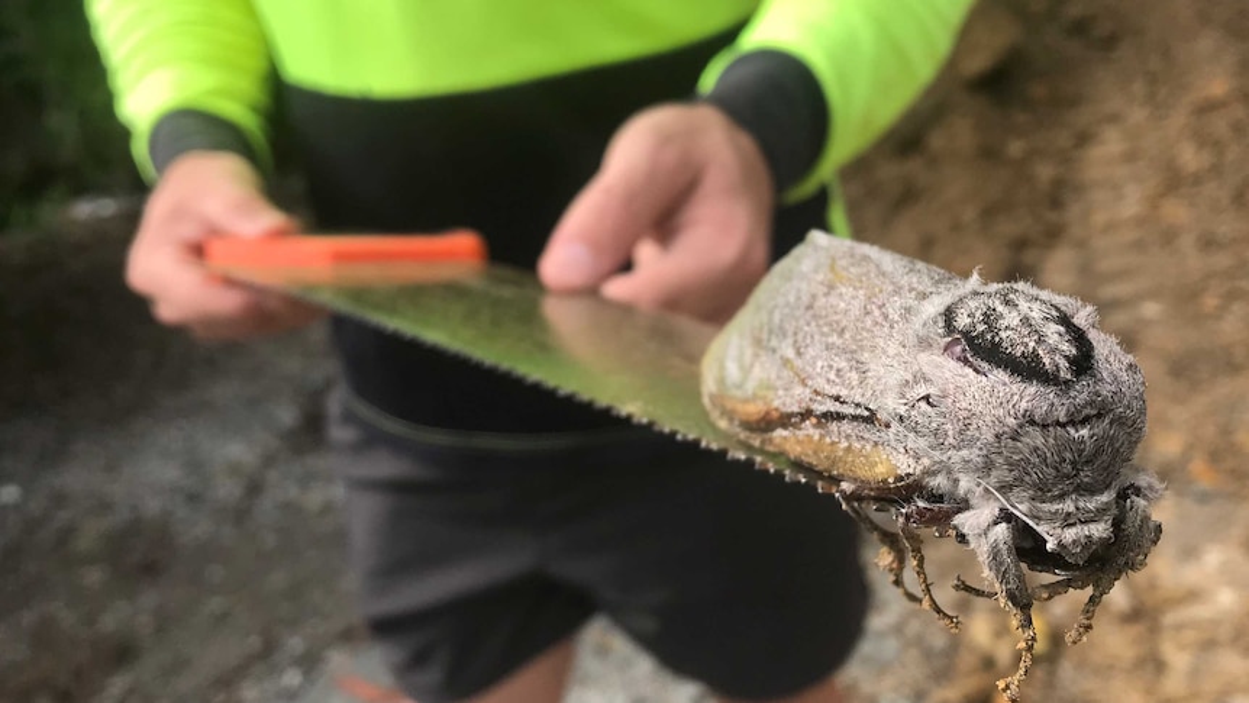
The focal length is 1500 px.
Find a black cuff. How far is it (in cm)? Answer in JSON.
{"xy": [777, 110], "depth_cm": 72.3}
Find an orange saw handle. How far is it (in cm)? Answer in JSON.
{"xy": [345, 250], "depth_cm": 72.0}
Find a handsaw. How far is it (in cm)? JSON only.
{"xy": [503, 322], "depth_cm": 64.3}
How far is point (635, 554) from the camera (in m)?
0.87
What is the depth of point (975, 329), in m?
0.43
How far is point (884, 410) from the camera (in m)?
0.45
